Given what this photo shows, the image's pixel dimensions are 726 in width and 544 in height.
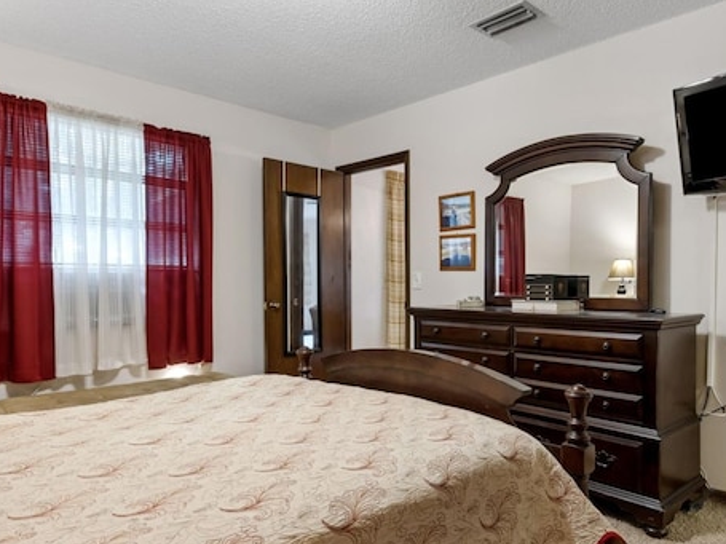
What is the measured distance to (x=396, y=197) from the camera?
6058 millimetres

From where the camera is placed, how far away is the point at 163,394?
7.12 ft

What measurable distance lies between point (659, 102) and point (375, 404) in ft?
8.03

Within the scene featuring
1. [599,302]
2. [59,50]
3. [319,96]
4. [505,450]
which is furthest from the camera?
[319,96]

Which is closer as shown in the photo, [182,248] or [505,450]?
[505,450]

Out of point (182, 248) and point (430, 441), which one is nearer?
point (430, 441)

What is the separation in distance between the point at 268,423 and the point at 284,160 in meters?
3.47

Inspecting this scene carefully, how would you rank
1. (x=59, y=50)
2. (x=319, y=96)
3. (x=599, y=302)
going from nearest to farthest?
(x=599, y=302)
(x=59, y=50)
(x=319, y=96)

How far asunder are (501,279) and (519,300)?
0.38 meters

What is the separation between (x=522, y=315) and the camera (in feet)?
9.22

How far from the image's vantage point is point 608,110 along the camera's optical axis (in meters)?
3.06

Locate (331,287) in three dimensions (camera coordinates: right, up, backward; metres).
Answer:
(-0.28, -0.15, -4.80)

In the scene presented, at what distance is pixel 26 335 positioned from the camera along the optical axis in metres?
3.34

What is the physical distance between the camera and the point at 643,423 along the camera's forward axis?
2297 millimetres

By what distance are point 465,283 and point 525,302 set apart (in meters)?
0.93

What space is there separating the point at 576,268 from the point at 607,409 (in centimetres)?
97

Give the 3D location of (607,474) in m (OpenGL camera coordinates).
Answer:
(1.22, -1.01, -2.42)

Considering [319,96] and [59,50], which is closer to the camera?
[59,50]

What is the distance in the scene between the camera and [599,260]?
2978 mm

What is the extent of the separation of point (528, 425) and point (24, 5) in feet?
11.6

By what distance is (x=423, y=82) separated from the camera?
3853mm

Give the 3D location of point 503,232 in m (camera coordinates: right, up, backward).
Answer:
(1.02, 0.29, -3.60)

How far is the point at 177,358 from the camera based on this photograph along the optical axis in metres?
3.99
